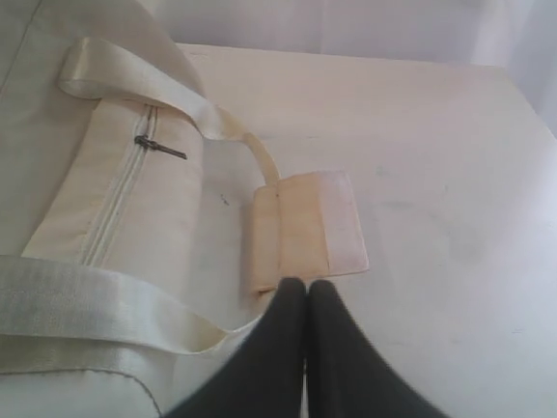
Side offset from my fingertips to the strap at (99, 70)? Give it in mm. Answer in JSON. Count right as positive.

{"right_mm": -149}

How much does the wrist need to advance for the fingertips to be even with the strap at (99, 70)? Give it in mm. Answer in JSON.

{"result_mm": 260}

